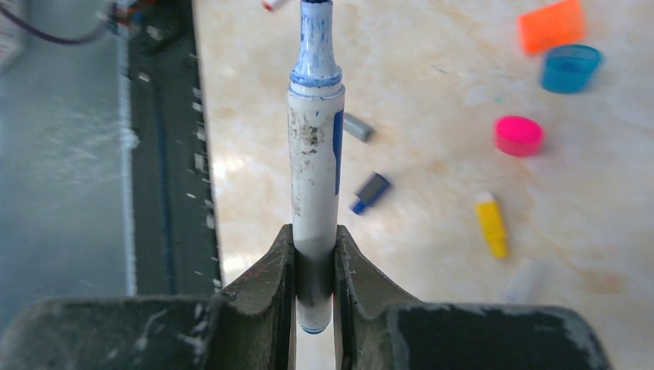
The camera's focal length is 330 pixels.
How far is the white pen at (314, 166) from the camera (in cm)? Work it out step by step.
Real span ~ 1.4 cm
Endpoints: (290, 165), (340, 168)
Apparent span = sqrt((340 - 290)**2 + (168 - 165)**2) = 50 px
Depth = focal length * real span / apparent span = 330 * 1.4 / 50 = 9.2 cm
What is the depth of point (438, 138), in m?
0.23
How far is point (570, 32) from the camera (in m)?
0.20
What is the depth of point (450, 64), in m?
0.24
